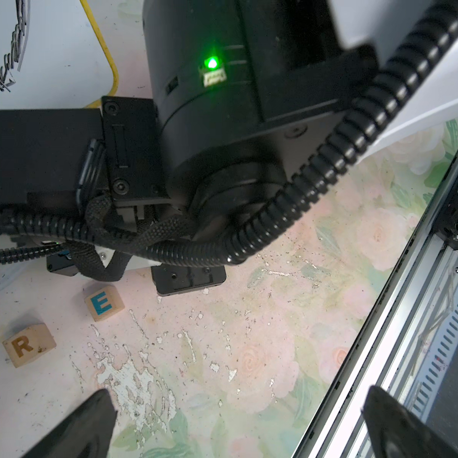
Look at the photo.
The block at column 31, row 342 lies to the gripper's left.
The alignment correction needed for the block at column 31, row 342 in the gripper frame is 21.9 centimetres to the left and 12.1 centimetres down.
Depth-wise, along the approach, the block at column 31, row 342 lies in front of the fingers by 13.7 centimetres.
